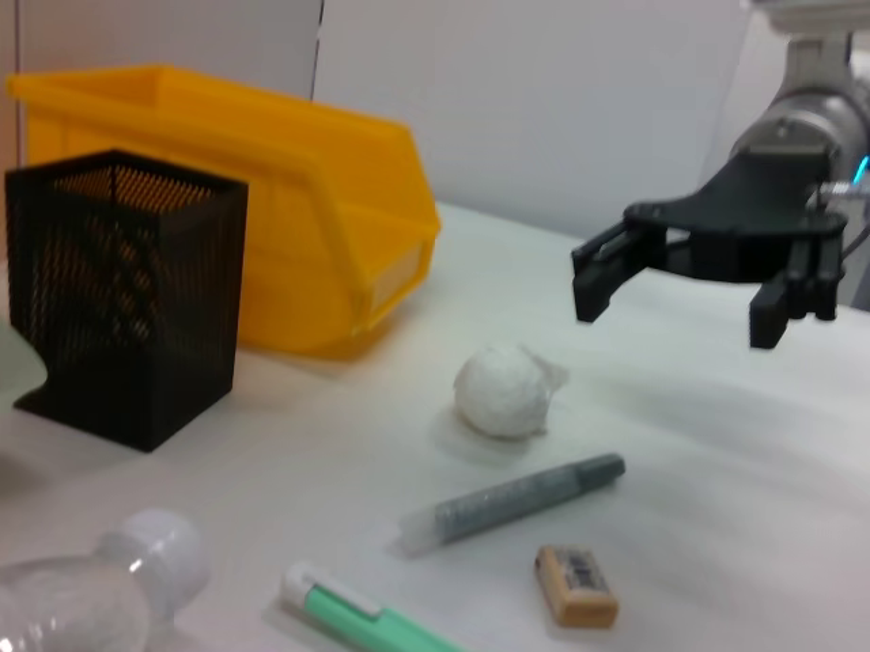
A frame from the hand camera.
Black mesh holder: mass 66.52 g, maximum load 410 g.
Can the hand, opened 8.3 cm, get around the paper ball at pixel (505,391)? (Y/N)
Y
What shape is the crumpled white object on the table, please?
Roughly round, like a ball.
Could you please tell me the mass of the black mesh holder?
The black mesh holder has a mass of 66.52 g.
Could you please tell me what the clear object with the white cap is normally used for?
It is normally used for holding liquids such as drinking water.
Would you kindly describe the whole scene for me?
A robot gripper hangs over a white table scattered with small everyday items. A yellow-orange bin and a black mesh holder stand on the left, while a crumpled white ball, some pen-like items, a small tan block and a clear bottle lie on the table. The background is a plain, pale wall.
